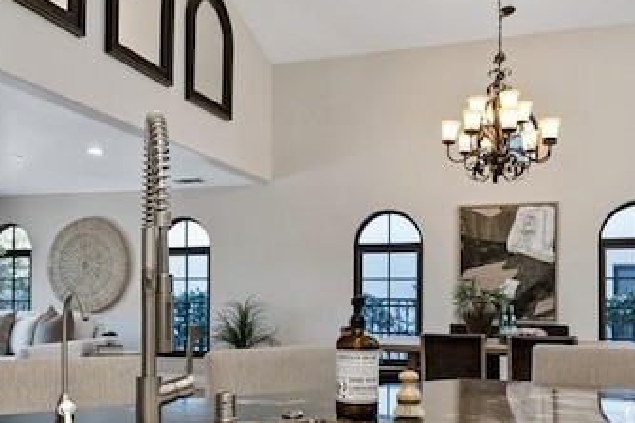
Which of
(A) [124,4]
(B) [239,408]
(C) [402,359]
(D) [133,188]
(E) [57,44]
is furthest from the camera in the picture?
(D) [133,188]

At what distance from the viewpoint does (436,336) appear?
14.3 ft

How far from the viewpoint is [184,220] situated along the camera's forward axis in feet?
22.9

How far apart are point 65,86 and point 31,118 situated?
102 cm

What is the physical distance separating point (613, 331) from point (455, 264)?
1422mm

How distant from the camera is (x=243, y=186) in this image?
674cm

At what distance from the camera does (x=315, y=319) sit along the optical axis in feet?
20.6

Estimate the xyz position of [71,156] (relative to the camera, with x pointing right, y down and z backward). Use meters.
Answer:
(-2.18, -0.47, -5.59)

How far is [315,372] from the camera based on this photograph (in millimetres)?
2161

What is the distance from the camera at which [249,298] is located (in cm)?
655

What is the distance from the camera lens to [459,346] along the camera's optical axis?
4.30m

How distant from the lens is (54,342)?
20.1 ft

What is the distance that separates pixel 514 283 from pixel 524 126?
1.72 meters

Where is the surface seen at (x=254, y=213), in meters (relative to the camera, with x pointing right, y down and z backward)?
(-0.66, 0.03, -6.69)

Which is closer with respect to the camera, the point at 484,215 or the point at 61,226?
the point at 484,215

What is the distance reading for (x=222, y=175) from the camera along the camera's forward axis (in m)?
6.24

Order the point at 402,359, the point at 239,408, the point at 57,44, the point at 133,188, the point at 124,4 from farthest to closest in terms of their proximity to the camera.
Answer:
the point at 133,188
the point at 402,359
the point at 124,4
the point at 57,44
the point at 239,408

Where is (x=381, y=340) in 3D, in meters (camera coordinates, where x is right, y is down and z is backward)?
(0.56, 1.14, -5.54)

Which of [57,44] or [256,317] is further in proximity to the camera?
[256,317]

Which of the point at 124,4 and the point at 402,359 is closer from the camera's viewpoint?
the point at 124,4

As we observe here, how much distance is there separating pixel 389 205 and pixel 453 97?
1160mm

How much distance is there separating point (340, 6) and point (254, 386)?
14.3 ft

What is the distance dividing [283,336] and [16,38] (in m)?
3.88
